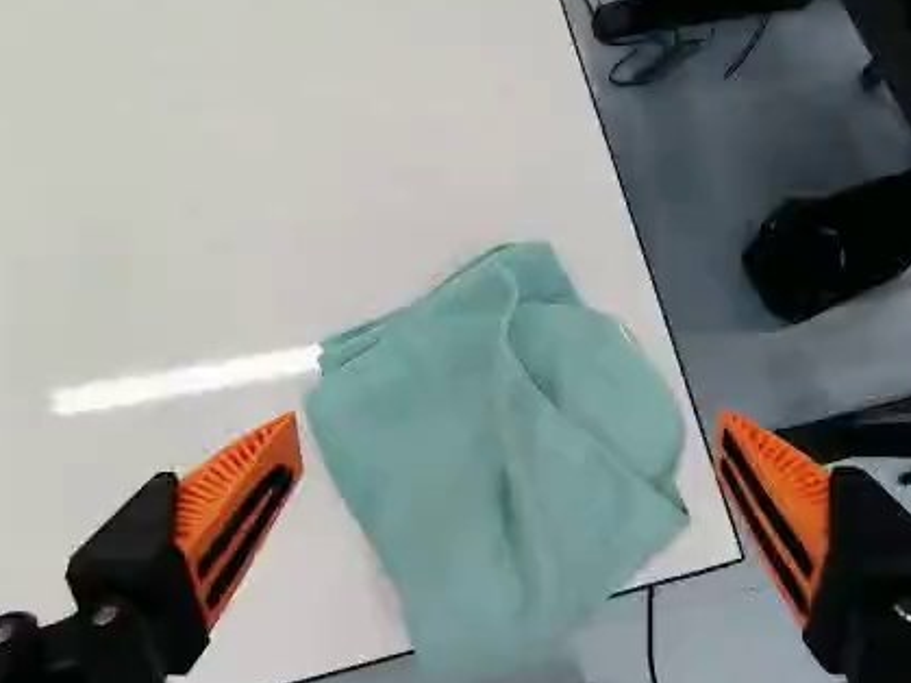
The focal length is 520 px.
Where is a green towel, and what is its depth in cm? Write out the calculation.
Pixel: (496, 431)
Endpoints: (422, 298), (591, 610)
Size in the image = √((591 - 422)² + (610 - 298)²) = 355 px
Real size ≈ 20.6 cm
Distance = focal length × real size / size in the image = 520 × 20.6 / 355 = 30.2 cm
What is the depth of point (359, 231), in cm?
36.5
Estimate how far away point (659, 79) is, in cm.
134.0
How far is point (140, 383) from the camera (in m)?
0.33
